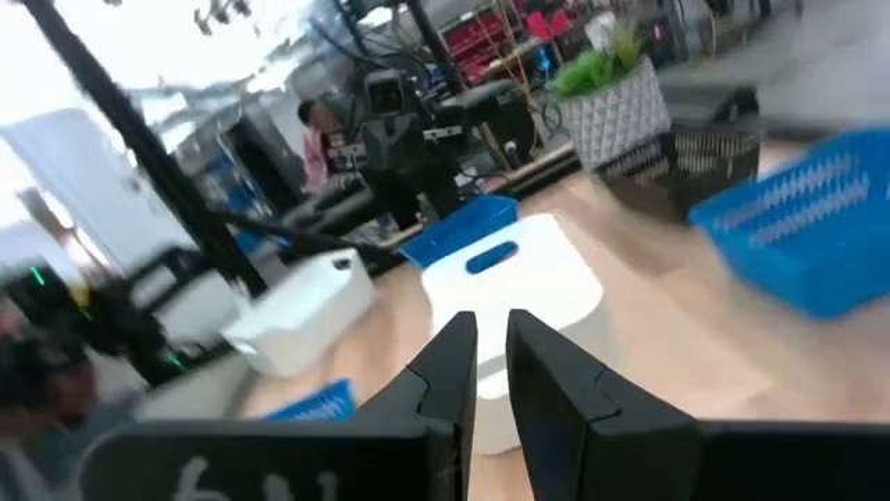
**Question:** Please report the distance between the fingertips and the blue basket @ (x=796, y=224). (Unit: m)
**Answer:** 0.367

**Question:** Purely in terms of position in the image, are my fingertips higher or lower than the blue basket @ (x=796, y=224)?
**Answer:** lower

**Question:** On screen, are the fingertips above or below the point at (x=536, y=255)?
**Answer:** below

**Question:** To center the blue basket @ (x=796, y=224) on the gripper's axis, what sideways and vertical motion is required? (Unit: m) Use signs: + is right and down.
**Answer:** (0.270, 0.048)

